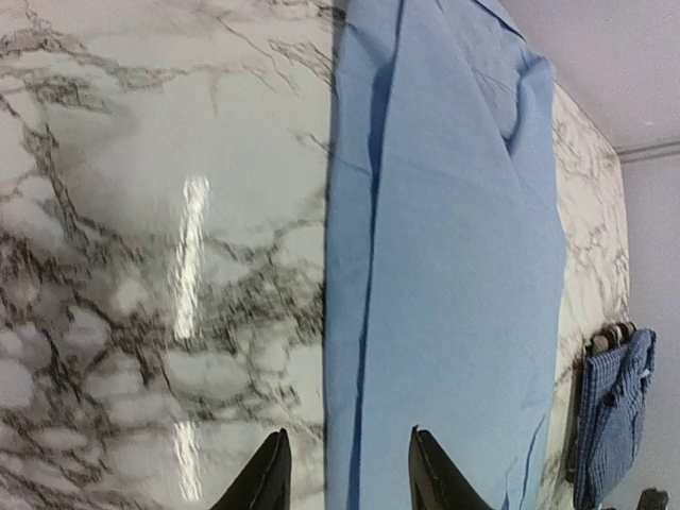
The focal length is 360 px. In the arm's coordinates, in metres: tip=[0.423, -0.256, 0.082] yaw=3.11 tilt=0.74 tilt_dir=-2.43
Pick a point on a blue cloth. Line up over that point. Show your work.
Blue cloth: pixel (447, 252)
Going straight down, the gripper lands at: (257, 384)
Gap right in the image ≈ 0.116 m
Gap up in the image ≈ 0.064 m
Image right, in the arm's axes = (cos(yaw), sin(yaw)) = (cos(3.11), sin(3.11)) = (-1.000, 0.032)
Image up, in the arm's axes = (-sin(yaw), cos(yaw)) = (-0.032, -1.000)
Move = gap right × image right + gap up × image up = 0.116 × (-1.000, 0.032) + 0.064 × (-0.032, -1.000) = (-0.118, -0.060) m
Target = tip + move = (0.423, -0.256) + (-0.118, -0.060) = (0.305, -0.316) m
Distance to move = √((-0.118)² + (-0.060)²) = 0.132 m
Lined up to begin with (within 0.02 m)? 0.132 ≥ 0.02, so no
